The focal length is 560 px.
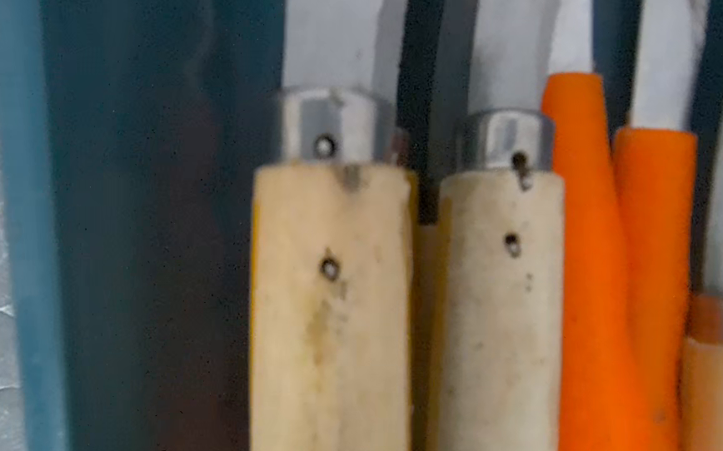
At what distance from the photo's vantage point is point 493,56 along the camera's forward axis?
0.336 ft

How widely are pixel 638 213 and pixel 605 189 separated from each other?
0.01 meters

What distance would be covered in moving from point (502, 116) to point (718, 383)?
65mm

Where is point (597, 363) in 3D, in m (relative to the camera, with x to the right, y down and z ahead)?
(0.042, 0.023, 0.100)

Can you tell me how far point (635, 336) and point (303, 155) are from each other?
0.253 ft

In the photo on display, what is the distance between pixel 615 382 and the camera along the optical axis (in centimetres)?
10.1

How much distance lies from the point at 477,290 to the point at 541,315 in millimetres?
11

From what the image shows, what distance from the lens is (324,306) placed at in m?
0.07

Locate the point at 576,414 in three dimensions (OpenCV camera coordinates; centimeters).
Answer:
(3.8, 3.2, 9.9)

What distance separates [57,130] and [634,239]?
10.1 centimetres

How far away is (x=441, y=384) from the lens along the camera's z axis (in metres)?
0.09

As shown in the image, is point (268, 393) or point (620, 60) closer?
point (268, 393)

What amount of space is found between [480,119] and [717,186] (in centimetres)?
5.2

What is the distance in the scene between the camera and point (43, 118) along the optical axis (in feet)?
0.22

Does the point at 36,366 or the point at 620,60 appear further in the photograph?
the point at 620,60

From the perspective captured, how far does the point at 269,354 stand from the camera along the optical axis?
0.226ft

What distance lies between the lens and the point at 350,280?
0.222 feet

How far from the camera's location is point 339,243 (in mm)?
67

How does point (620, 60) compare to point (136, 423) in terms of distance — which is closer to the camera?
point (136, 423)

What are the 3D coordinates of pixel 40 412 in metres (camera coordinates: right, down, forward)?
(-0.043, 0.023, 0.070)

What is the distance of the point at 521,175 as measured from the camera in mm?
93
